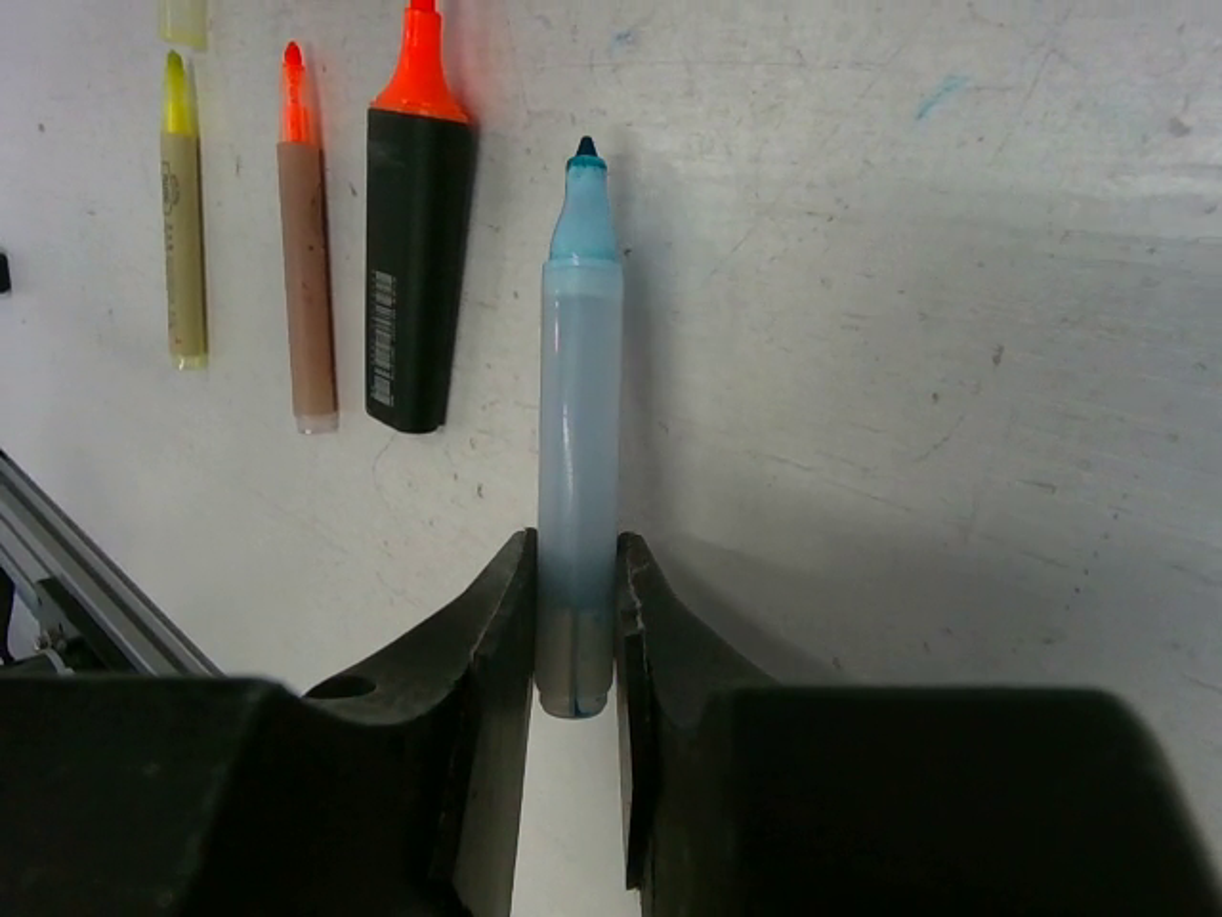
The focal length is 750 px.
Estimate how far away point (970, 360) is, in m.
0.110
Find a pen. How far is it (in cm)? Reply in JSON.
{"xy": [583, 276], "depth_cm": 12.7}
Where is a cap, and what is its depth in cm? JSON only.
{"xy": [188, 29], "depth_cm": 23.7}
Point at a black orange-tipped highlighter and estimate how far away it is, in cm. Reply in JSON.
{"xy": [422, 138], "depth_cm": 16.0}
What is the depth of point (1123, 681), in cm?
10.4
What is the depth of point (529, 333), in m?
0.168
